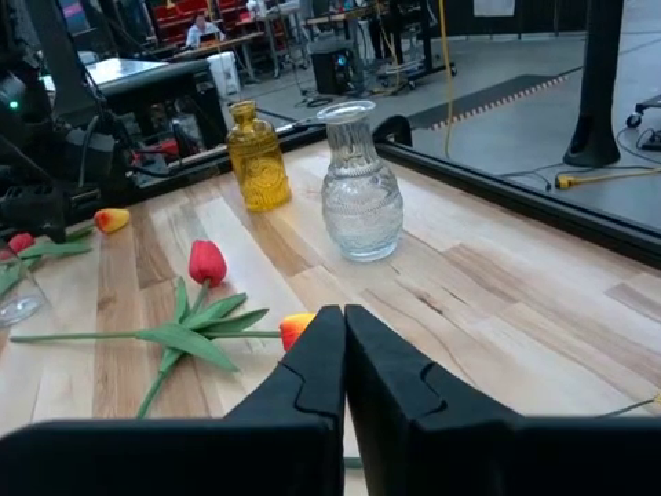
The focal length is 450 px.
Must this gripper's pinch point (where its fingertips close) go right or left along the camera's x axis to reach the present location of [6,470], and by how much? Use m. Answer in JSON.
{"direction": "left", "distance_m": 0.029}

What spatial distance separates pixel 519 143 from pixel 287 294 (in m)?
3.125

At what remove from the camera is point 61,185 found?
0.483 meters

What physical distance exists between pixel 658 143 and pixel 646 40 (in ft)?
8.069

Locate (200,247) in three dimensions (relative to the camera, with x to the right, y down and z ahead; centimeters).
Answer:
(-12.4, -0.1, 41.5)

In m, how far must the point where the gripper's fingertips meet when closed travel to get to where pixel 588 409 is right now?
0.200

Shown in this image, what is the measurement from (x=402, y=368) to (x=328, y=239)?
1.291ft

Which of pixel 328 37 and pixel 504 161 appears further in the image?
pixel 328 37

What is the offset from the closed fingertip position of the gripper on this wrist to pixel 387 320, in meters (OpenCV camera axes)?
(0.039, 0.035, 0.225)

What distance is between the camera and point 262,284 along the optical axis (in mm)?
408

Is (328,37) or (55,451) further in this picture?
(328,37)

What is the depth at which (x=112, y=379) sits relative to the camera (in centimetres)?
32.8

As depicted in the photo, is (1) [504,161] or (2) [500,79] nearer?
(1) [504,161]

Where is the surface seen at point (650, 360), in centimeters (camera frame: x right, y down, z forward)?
(18.4, 6.5, 26.4)

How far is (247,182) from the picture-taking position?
545 millimetres

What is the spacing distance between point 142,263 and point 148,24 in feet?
14.339

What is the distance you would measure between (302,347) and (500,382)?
0.225 metres

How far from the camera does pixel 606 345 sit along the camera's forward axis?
0.917 feet

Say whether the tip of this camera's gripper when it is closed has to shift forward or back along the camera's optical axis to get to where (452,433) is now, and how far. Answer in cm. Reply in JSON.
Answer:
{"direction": "back", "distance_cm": 6.1}

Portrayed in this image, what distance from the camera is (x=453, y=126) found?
3683 millimetres

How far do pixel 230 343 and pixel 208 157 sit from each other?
507mm

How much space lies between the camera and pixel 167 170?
0.733 metres

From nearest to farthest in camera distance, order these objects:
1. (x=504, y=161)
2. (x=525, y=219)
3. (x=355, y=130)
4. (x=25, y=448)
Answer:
(x=25, y=448) → (x=355, y=130) → (x=525, y=219) → (x=504, y=161)

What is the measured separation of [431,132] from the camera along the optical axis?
360.0 centimetres

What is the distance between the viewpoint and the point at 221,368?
318mm

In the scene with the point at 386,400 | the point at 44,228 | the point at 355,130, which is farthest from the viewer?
the point at 44,228

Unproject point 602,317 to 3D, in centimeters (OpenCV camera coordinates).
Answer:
(17.8, 4.6, 30.0)
